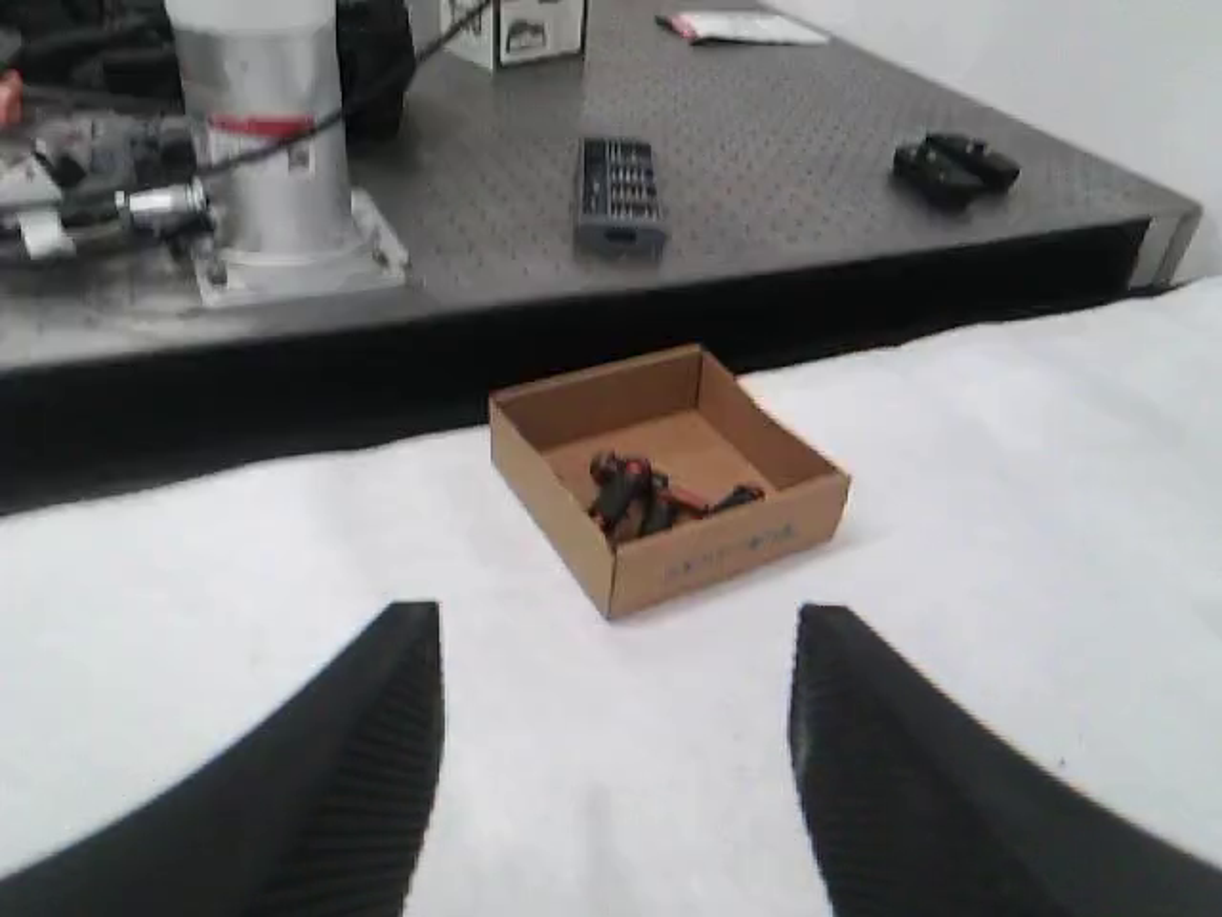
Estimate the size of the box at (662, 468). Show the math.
Real span ≈ 15.9 cm
Edge pixels: (532, 514), (783, 427)
Span in pixels = √((783 − 532)² + (514 − 427)²) = 266 px
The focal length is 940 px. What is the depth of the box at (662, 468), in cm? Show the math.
Depth = focal length × real span / span in pixels = 940 × 15.9 / 266 = 56.2 cm
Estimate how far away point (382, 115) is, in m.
0.862
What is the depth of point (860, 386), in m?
0.674
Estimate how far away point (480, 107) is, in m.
0.969
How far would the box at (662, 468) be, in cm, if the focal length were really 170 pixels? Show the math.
Depth = focal length × real span / span in pixels = 170 × 15.9 / 266 = 10.2 cm
